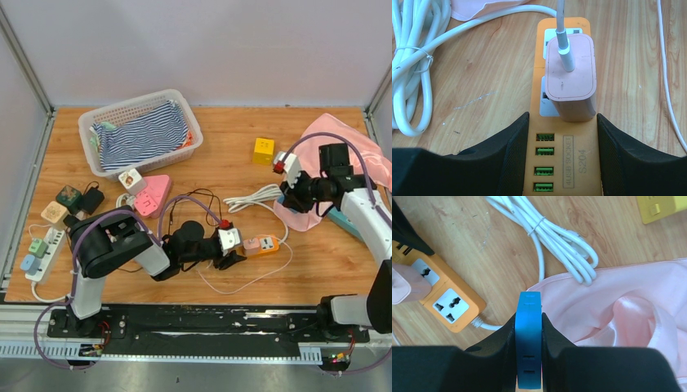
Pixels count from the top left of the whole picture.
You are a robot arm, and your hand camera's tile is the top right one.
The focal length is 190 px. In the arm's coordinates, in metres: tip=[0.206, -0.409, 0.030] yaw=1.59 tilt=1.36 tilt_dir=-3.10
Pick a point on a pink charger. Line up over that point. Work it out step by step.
Pink charger: at (570, 77)
Going straight down, the gripper lands at: (564, 115)
Error right in the picture ~ 0.009 m
Error up in the picture ~ -0.001 m
Picture right, in the arm's axes = (cos(yaw), sin(yaw)) = (cos(1.59), sin(1.59)) = (-0.019, 1.000)
Picture up, in the arm's axes = (-sin(yaw), cos(yaw)) = (-1.000, -0.019)
Move = error right * picture right + error up * picture up = 0.009 * (-0.019, 1.000) + (-0.001) * (-1.000, -0.019) = (0.001, 0.009) m
Goal = tip + move = (0.206, -0.409) + (0.001, 0.009) = (0.207, -0.400) m
Length of the move = sqrt(0.001**2 + 0.009**2) = 0.009 m
Lined up before moving (within 0.02 m)? 0.009 < 0.02, so yes
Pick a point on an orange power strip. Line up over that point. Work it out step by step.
Orange power strip: at (565, 174)
Going straight down, the gripper lands at: (564, 115)
Error right in the picture ~ 0.002 m
Error up in the picture ~ -0.044 m
Picture right, in the arm's axes = (cos(yaw), sin(yaw)) = (cos(1.59), sin(1.59)) = (-0.019, 1.000)
Picture up, in the arm's axes = (-sin(yaw), cos(yaw)) = (-1.000, -0.019)
Move = error right * picture right + error up * picture up = 0.002 * (-0.019, 1.000) + (-0.044) * (-1.000, -0.019) = (0.044, 0.003) m
Goal = tip + move = (0.206, -0.409) + (0.044, 0.003) = (0.250, -0.406) m
Length of the move = sqrt(0.044**2 + 0.003**2) = 0.044 m
Lined up before moving (within 0.02 m)? 0.044 >= 0.02, so no
